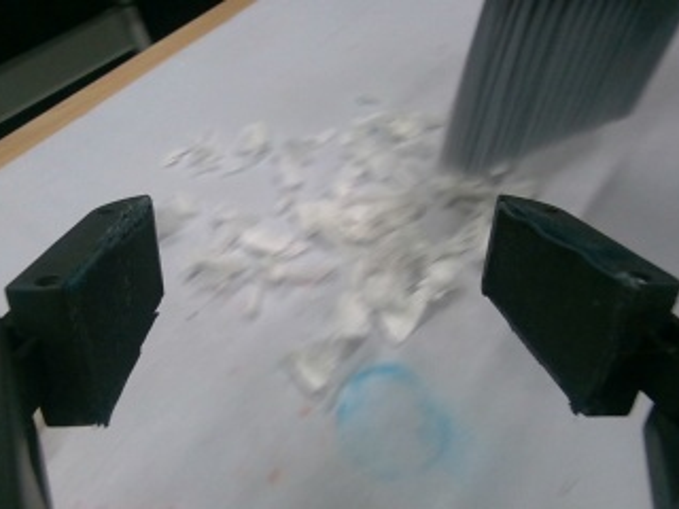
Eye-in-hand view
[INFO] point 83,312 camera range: 7.0 centimeters.
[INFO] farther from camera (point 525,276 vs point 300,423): Point 300,423.
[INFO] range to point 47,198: 33.0 centimeters.
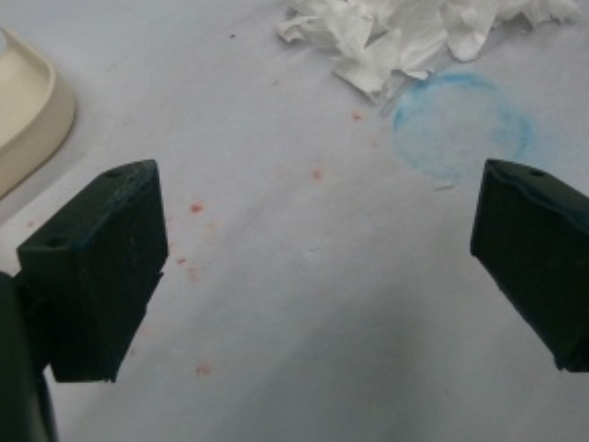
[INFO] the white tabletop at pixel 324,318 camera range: 13.0 centimeters.
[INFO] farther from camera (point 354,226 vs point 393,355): Point 354,226.
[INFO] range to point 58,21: 25.5 centimeters.
